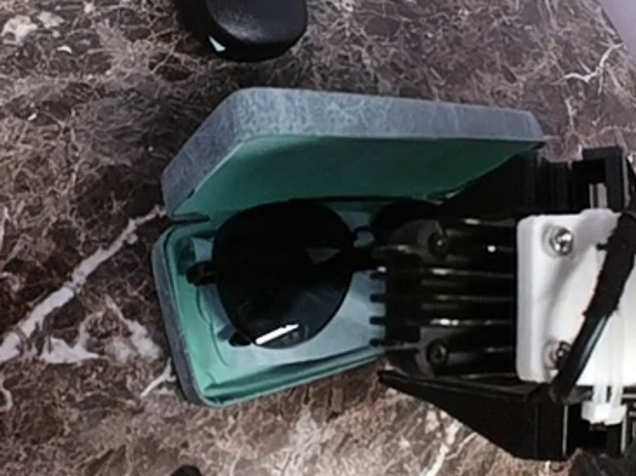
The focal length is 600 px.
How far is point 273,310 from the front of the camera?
223mm

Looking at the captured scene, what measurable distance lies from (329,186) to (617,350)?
126 mm

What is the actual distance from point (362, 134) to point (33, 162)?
12.3 cm

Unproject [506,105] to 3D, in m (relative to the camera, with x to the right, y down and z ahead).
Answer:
(0.131, -0.092, 0.395)

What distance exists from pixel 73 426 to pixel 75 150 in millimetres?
102

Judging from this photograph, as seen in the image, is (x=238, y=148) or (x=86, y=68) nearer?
(x=238, y=148)

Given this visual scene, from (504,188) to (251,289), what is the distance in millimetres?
98

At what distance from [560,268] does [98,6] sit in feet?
0.722

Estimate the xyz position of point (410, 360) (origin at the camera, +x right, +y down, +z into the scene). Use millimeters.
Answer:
(19, 26, 122)

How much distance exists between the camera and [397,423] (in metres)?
0.260

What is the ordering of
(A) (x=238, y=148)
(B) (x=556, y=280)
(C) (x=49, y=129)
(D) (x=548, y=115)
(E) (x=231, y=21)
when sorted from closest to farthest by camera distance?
(B) (x=556, y=280) → (A) (x=238, y=148) → (C) (x=49, y=129) → (E) (x=231, y=21) → (D) (x=548, y=115)

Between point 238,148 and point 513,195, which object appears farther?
point 513,195

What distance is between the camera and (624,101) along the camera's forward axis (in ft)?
1.717

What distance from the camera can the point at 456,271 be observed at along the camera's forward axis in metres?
0.123

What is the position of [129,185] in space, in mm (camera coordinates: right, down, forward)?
(-74, -20, 227)

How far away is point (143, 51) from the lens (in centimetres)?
24.7

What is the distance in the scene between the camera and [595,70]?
19.94 inches

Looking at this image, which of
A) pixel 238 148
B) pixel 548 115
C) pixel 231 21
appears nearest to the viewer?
pixel 238 148

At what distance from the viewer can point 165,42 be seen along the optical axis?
10.04 inches

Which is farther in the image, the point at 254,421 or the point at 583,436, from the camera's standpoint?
the point at 254,421

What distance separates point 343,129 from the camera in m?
0.179

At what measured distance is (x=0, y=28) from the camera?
0.211 meters
